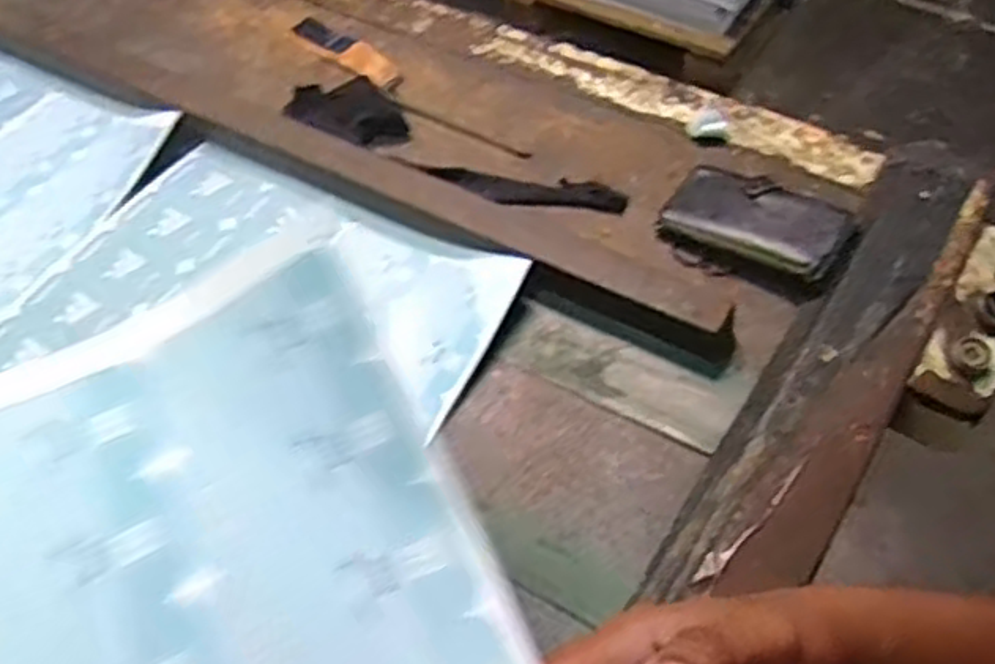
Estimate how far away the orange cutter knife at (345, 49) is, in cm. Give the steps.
Opposite edges: (292, 26), (401, 80)
True size across the line of sight ≈ 12.7 cm
Size in the image = √((401 − 292)² + (80 − 26)²) = 122 px
Focal length ≈ 920 px
Depth = focal length × true size / size in the image = 920 × 12.7 / 122 = 95.8 cm
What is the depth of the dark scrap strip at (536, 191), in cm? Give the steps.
Opposite edges: (425, 173), (623, 194)
True size across the line of sight ≈ 17.9 cm
Size in the image = √((623 − 425)² + (194 − 173)²) = 199 px
Depth = focal length × true size / size in the image = 920 × 17.9 / 199 = 82.8 cm
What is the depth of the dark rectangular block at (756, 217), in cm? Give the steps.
Opposite edges: (673, 194), (845, 251)
True size across the line of sight ≈ 15.7 cm
Size in the image = √((845 − 673)² + (251 − 194)²) = 181 px
Depth = focal length × true size / size in the image = 920 × 15.7 / 181 = 79.8 cm
